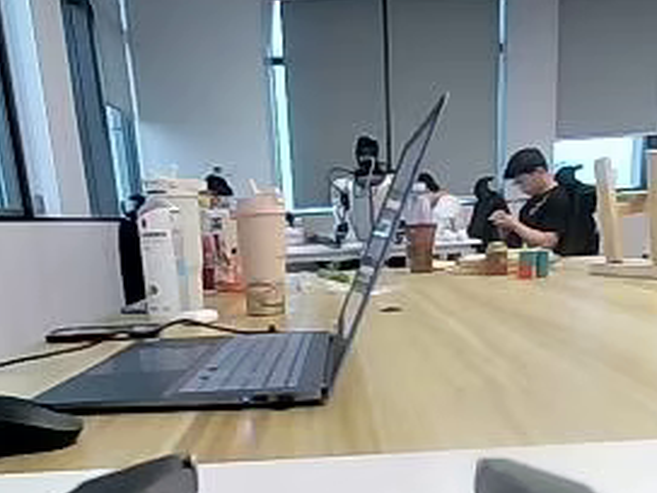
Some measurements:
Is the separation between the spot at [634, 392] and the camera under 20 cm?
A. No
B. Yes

A.

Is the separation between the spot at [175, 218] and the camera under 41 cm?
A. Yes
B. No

B.

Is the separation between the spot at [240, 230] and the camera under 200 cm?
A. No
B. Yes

B.

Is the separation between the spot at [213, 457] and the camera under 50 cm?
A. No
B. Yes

B.

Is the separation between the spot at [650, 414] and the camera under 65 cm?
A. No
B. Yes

B.

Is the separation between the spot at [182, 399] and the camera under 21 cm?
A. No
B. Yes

A.

